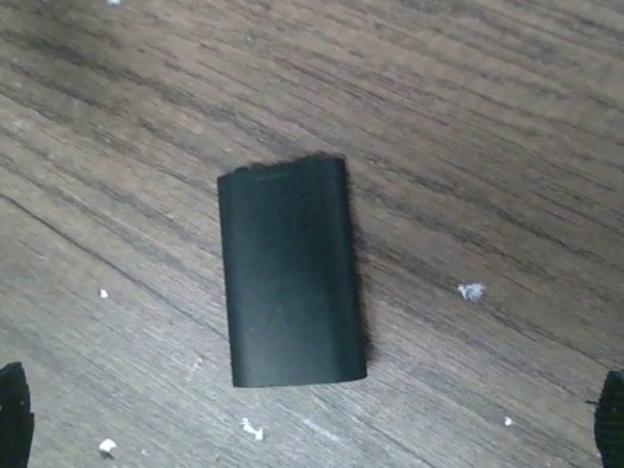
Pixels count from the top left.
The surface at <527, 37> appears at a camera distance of 6 inches.
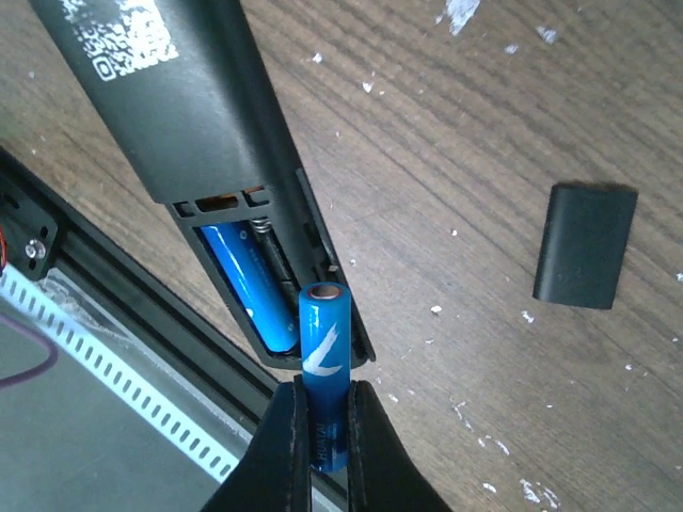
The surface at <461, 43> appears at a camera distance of 8 inches.
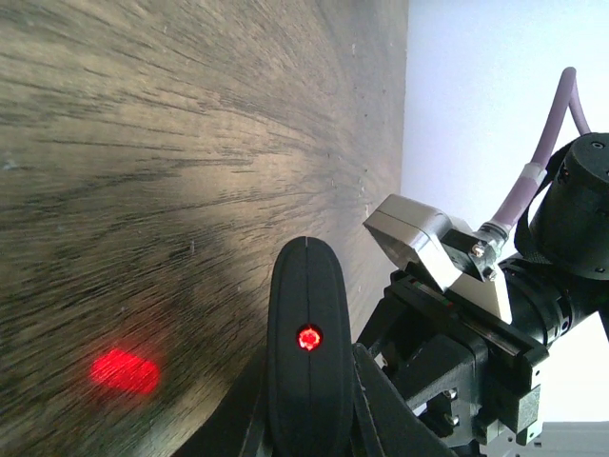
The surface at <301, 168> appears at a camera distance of 7 inches.
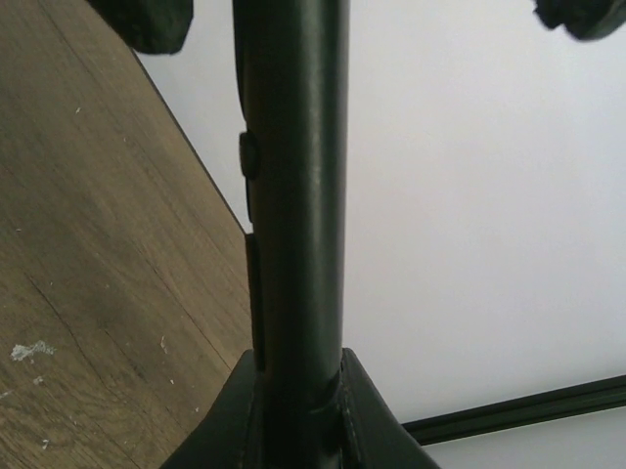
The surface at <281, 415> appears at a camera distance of 3 inches.
